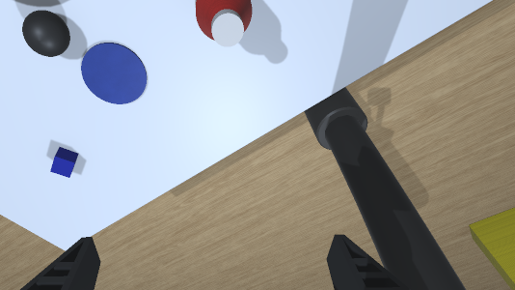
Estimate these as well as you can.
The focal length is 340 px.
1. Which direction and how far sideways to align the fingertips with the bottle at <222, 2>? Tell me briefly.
About 0.4 inches right.
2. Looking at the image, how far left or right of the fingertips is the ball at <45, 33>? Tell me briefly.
8.3 inches left or so.
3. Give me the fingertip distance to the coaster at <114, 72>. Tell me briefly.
About 17.5 inches.
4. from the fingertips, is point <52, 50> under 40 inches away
Yes
